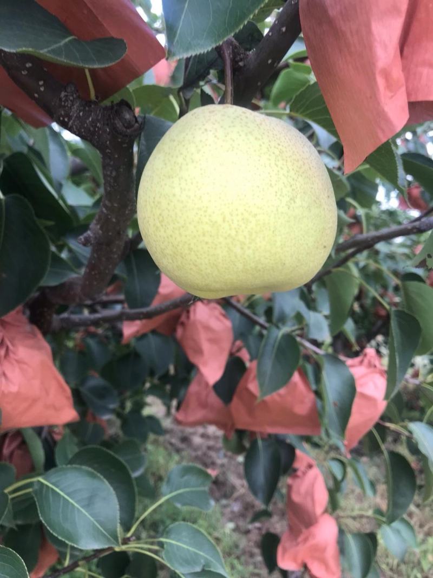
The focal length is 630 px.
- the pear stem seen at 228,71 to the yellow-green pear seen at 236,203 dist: 7.6 cm
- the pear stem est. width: 0.4 cm
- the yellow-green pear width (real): 9.1 cm
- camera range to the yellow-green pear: 28.9 cm
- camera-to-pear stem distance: 31.7 cm
